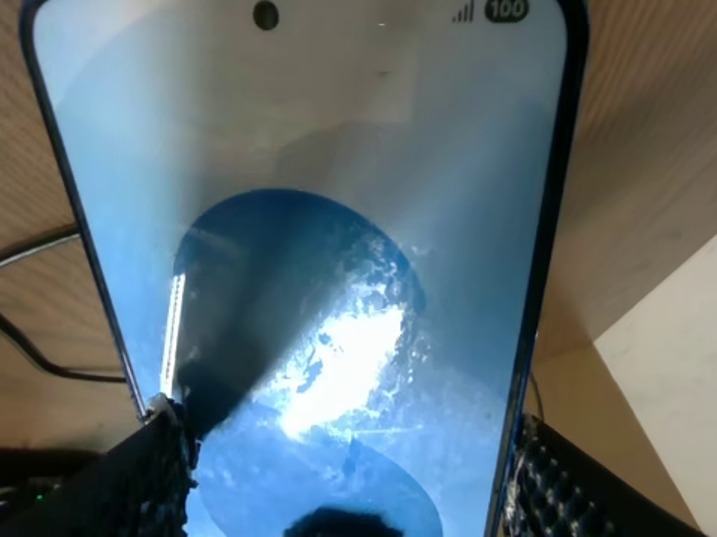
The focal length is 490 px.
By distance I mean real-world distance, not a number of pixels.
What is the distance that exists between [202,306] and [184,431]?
0.091 ft

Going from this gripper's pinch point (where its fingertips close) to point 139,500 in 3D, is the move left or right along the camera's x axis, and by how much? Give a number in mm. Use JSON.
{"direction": "left", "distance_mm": 32}

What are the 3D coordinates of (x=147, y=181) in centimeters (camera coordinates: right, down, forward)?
(-3.2, -1.3, 7.3)

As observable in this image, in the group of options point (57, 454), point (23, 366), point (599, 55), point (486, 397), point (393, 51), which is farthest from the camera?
point (57, 454)

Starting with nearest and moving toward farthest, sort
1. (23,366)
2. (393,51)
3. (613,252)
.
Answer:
1. (393,51)
2. (23,366)
3. (613,252)

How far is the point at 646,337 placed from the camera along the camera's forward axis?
0.754 meters

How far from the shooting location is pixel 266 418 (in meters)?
0.090

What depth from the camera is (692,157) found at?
1.048 feet

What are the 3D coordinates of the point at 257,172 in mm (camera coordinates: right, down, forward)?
(-15, -14, 71)

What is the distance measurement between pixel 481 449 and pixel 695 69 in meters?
0.235

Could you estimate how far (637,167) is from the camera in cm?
30.9

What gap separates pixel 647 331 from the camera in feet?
2.436

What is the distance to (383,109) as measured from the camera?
6.7 centimetres

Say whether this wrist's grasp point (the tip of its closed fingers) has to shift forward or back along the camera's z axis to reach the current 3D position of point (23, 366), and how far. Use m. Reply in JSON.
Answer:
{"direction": "forward", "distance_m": 0.196}

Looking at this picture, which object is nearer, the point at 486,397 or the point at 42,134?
the point at 486,397

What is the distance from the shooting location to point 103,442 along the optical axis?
0.504 meters

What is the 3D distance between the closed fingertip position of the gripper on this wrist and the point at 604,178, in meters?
0.280

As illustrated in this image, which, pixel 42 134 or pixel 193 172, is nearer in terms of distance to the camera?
pixel 193 172

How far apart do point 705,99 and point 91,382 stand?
1.398 feet

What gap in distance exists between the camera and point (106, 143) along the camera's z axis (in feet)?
0.230

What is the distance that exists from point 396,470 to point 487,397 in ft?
0.079

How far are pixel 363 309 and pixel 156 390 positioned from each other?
4.3 centimetres

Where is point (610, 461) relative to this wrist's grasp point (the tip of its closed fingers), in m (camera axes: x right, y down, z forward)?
(0.438, 0.301, 0.746)

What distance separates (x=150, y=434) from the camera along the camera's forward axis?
8.0 cm

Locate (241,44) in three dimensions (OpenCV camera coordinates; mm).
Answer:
(-15, -29, 63)
